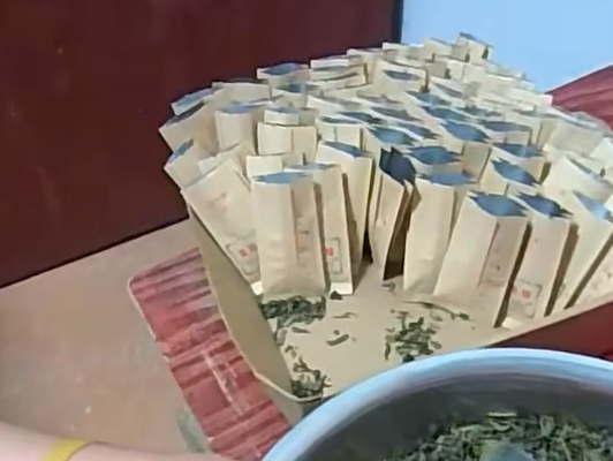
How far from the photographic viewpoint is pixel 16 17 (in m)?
1.000

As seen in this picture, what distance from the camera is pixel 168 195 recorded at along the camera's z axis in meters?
1.191

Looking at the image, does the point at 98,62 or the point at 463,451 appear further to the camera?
the point at 98,62

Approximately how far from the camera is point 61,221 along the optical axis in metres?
1.160

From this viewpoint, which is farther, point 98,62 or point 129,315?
point 129,315

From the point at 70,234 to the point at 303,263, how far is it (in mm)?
775

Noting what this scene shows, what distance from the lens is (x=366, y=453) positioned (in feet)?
1.443

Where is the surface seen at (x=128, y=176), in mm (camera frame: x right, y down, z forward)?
(-317, -95, 1168)

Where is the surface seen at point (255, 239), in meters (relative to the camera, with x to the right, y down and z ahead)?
(-0.042, 0.007, 0.533)

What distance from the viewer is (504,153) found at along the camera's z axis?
0.511 m

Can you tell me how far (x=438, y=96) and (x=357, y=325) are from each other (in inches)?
8.45

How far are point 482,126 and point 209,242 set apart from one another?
0.803 ft

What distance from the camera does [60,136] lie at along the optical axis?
111.0 centimetres

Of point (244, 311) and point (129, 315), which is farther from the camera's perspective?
point (129, 315)

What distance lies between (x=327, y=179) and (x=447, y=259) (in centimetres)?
11.3

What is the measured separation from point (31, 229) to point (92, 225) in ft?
0.333

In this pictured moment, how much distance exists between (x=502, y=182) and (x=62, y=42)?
32.64 inches

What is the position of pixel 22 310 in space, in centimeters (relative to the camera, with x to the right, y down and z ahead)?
(-53.7, 15.1, 124.1)

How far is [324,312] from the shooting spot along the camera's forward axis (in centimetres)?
54.1

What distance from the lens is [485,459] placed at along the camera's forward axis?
38.7 cm

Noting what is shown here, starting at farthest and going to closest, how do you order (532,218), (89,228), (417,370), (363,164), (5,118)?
(89,228), (5,118), (363,164), (532,218), (417,370)

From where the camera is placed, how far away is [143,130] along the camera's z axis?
3.783 ft

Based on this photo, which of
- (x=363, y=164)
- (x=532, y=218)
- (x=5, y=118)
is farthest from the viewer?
(x=5, y=118)
